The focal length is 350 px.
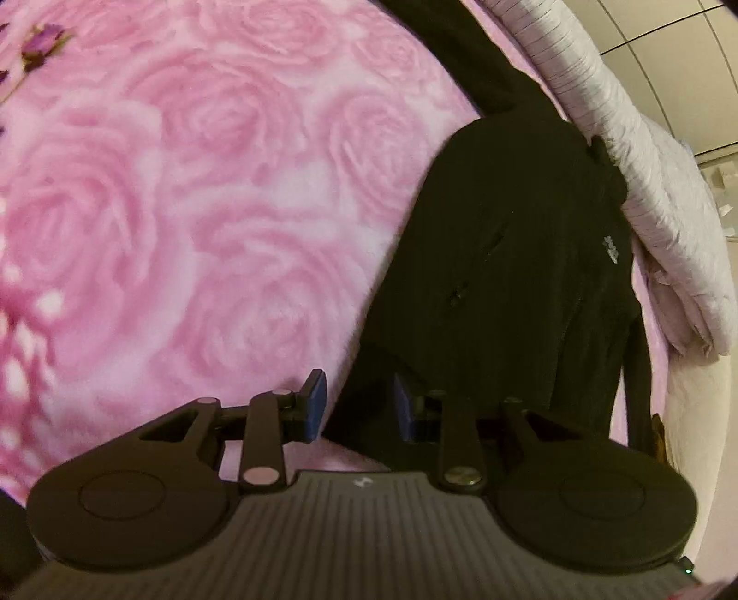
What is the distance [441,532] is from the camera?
1.82 inches

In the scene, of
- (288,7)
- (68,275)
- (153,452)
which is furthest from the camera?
(288,7)

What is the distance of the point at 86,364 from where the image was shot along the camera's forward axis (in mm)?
139

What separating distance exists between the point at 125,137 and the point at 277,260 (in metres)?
0.136

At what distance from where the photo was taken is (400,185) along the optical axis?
282 mm

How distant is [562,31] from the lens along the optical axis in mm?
443

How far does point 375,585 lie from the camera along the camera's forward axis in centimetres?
3.6

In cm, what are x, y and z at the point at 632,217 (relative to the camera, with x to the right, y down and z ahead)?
(64.7, -18.3, 61.8)

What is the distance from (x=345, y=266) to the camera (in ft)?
0.794

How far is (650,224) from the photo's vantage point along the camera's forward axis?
0.591 meters

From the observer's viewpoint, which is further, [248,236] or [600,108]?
[600,108]

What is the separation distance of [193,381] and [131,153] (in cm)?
14.8

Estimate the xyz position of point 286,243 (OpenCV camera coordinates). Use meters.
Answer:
(-0.050, -0.033, 0.220)

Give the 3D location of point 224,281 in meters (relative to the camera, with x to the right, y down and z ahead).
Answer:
(-0.082, -0.007, 0.193)

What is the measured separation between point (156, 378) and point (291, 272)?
0.354ft

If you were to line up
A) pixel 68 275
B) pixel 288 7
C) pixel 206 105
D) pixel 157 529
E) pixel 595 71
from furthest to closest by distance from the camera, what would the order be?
pixel 595 71 → pixel 288 7 → pixel 206 105 → pixel 68 275 → pixel 157 529

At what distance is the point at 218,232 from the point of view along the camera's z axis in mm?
196

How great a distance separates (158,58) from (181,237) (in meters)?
0.156

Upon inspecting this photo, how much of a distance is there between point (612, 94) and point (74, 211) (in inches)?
35.52

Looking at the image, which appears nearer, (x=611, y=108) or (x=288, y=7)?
(x=288, y=7)

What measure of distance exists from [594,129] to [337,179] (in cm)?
61.5

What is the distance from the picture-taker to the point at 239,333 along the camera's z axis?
193 mm
